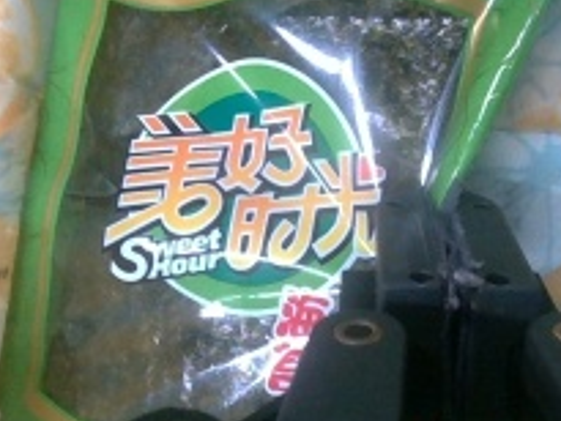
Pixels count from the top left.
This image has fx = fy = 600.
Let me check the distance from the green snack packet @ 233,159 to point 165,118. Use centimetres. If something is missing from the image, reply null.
2.0 cm
